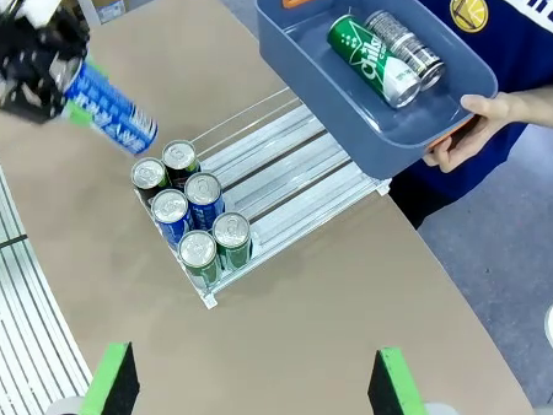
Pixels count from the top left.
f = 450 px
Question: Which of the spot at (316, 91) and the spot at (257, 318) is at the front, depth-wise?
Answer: The spot at (316, 91).

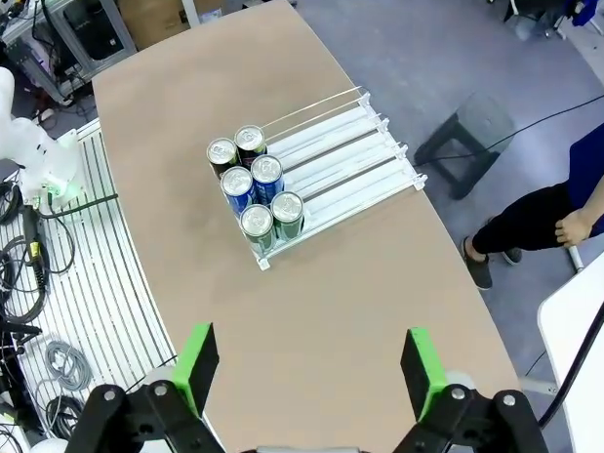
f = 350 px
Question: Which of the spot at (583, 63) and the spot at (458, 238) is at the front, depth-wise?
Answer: The spot at (458, 238).

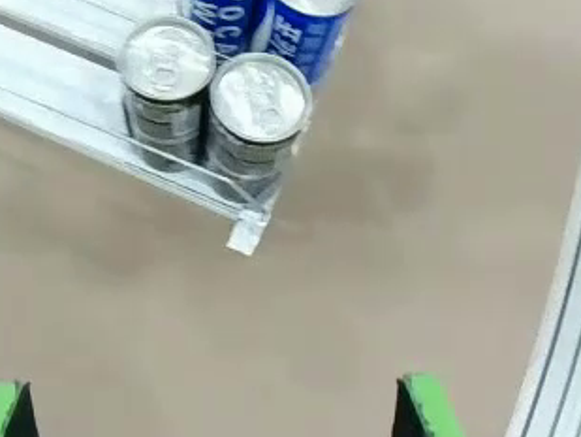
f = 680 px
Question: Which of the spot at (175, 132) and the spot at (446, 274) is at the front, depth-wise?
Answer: The spot at (175, 132).

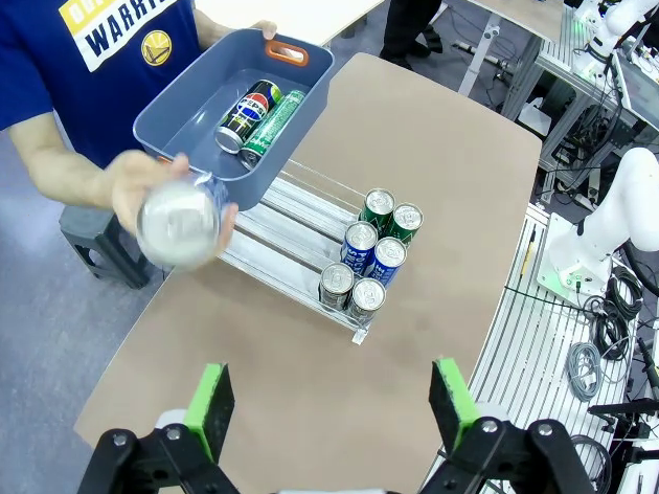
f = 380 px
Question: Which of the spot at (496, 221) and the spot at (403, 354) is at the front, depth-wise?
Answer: The spot at (403, 354).

